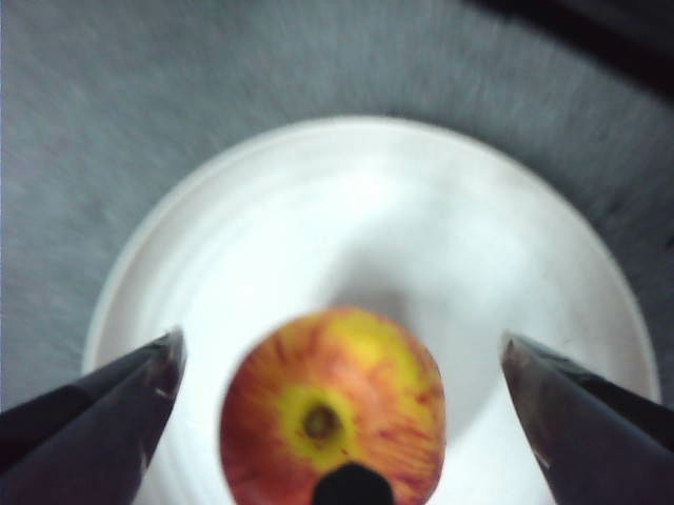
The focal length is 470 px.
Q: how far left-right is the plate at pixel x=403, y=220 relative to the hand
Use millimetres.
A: About 24 mm to the right, I think.
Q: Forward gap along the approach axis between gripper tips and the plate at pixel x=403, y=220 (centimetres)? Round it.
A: About 7 cm, forward only.
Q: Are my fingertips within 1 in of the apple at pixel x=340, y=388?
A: yes
